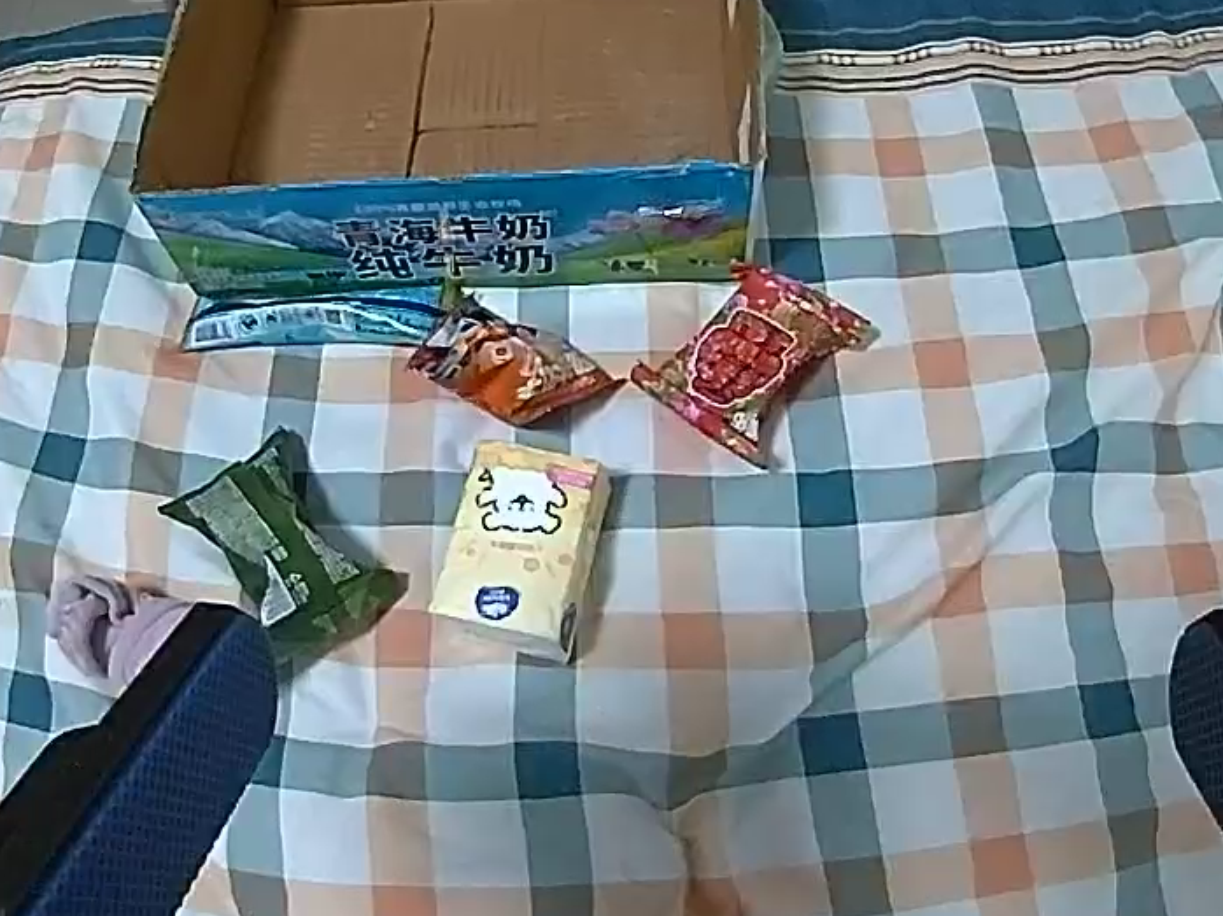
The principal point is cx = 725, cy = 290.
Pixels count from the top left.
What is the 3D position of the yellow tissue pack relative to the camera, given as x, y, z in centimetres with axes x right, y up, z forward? -9.2, -11.2, 48.4
